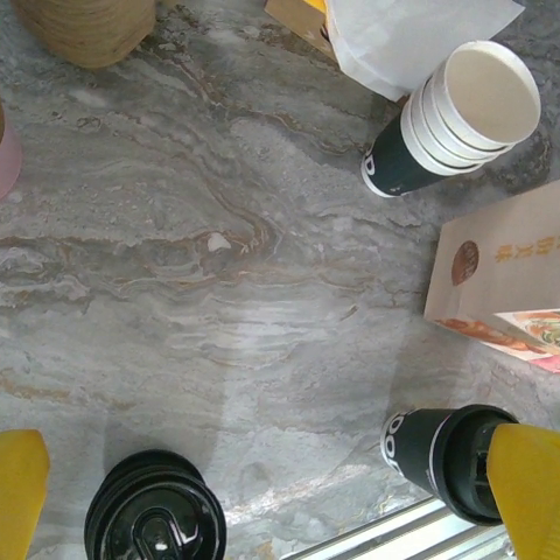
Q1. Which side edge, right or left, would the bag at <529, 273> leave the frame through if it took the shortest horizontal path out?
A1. Right.

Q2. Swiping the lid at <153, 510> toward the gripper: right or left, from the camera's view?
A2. Right.

